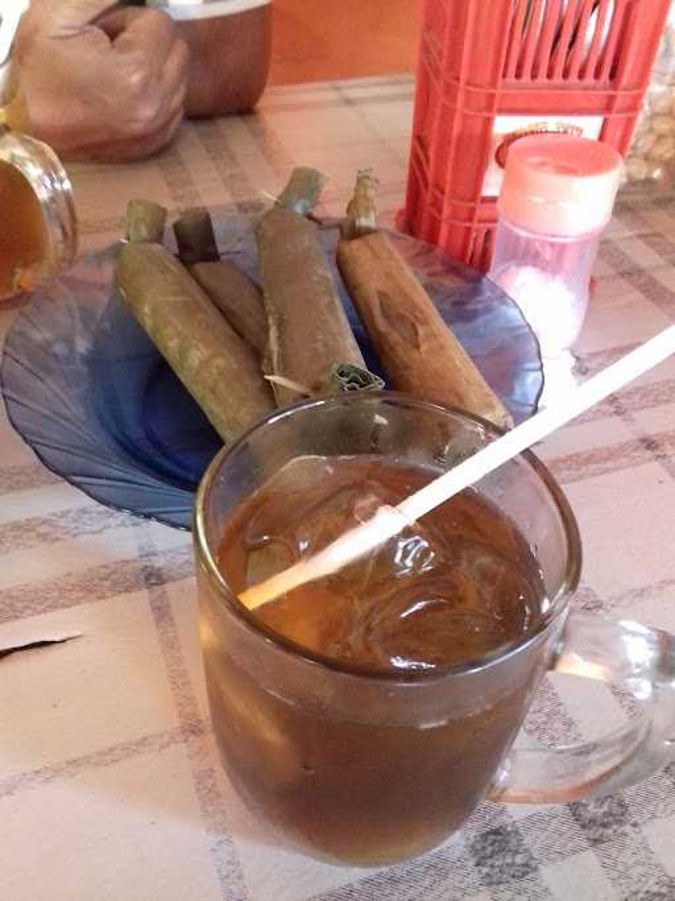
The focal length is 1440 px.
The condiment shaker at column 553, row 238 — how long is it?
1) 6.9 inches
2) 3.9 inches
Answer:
2
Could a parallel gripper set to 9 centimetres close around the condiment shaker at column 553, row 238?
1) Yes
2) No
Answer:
1
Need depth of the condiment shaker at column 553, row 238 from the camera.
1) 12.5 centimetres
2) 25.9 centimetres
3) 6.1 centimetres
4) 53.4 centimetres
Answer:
4
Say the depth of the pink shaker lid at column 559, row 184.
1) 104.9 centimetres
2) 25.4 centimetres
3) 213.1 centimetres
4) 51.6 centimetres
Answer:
4
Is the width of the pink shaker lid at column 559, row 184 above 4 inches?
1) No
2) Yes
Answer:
1
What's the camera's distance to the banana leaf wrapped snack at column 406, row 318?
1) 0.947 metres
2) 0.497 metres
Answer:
2
